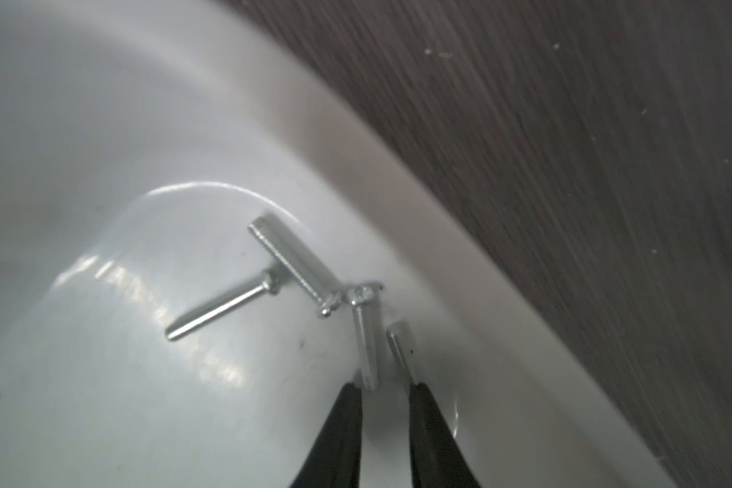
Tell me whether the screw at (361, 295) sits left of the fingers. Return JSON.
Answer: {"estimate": true}
